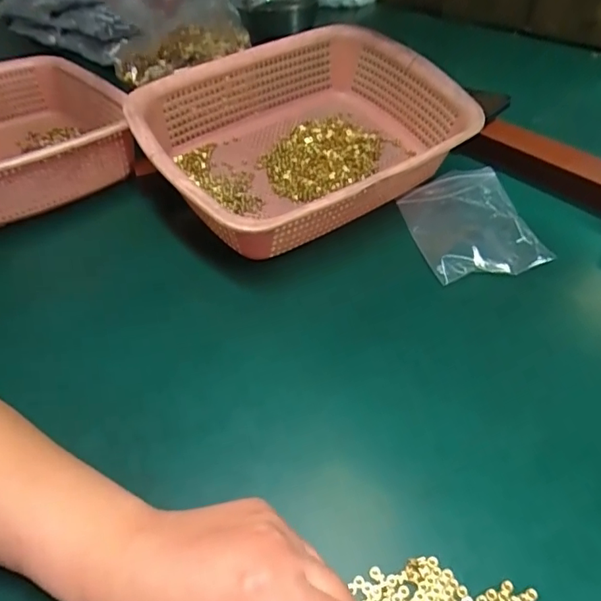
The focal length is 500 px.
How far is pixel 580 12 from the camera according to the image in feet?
2.498

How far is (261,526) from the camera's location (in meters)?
0.225

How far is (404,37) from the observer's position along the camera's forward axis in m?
0.996

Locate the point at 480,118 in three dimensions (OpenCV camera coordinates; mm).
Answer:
(167, -169, 470)

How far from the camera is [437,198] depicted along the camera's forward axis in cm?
50.0

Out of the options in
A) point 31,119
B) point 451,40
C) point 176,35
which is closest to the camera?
point 176,35

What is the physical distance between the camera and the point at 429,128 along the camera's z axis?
0.534 meters

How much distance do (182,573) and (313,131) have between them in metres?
0.458

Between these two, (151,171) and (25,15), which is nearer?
(151,171)

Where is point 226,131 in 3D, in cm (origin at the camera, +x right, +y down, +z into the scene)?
(-8.0, -18.3, 54.6)

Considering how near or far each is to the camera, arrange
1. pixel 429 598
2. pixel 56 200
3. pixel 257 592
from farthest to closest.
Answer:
pixel 56 200, pixel 429 598, pixel 257 592

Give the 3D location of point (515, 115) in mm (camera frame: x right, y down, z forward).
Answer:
(312, -268, 731)

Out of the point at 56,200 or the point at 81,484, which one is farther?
the point at 56,200

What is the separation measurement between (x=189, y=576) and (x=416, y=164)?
1.174 feet

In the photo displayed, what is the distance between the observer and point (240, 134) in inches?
21.86

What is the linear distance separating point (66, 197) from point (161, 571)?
1.358 ft

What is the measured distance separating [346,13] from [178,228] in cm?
67.4

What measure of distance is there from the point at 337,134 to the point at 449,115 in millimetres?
117

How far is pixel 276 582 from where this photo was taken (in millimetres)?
203

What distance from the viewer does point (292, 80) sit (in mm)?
562

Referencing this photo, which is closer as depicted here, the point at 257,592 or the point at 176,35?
the point at 257,592

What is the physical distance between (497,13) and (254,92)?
604 mm

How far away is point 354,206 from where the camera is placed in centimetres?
45.1
